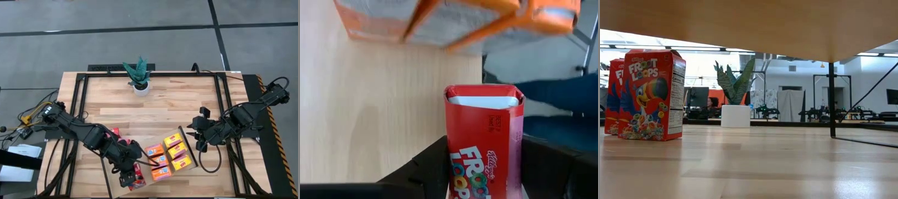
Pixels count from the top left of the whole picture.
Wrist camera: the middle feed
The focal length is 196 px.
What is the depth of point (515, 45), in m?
0.162
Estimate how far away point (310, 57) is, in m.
0.157
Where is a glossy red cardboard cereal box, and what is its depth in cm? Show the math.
Location: (483, 145)
Endpoints: (448, 150), (520, 150)
Apparent size = 520 − 448 = 72 px
True size ≈ 3.3 cm
Distance from the camera = focal length × true size ÷ apparent size = 196 × 3.3 ÷ 72 = 9.0 cm
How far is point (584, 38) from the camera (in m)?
1.828
